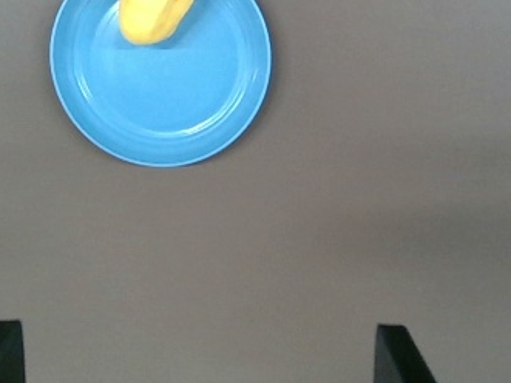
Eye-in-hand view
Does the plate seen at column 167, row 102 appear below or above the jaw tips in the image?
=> The plate seen at column 167, row 102 appears above the jaw tips in the image.
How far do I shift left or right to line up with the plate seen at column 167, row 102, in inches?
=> 2.3 inches left.
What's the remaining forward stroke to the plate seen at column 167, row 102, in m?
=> 0.405 meters along the approach axis.
